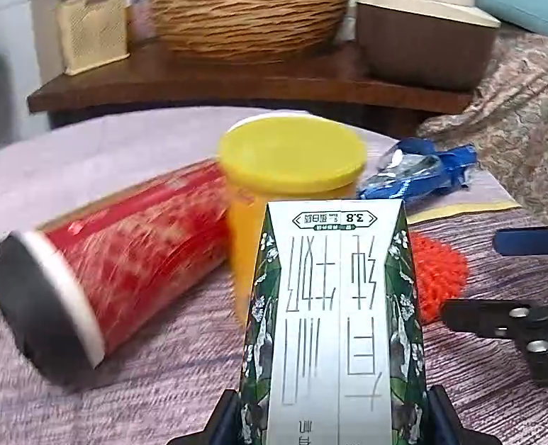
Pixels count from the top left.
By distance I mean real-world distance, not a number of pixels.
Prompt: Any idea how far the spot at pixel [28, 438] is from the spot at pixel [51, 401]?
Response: The direct distance between the spot at pixel [28, 438] and the spot at pixel [51, 401] works out to 2.7 centimeters.

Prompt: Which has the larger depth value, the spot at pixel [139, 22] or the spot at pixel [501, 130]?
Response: Looking at the spot at pixel [139, 22] and the spot at pixel [501, 130], the one further back is the spot at pixel [139, 22].

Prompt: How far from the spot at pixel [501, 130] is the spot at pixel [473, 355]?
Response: distance from the spot at pixel [473, 355] to the spot at pixel [501, 130] is roughly 55.2 centimeters

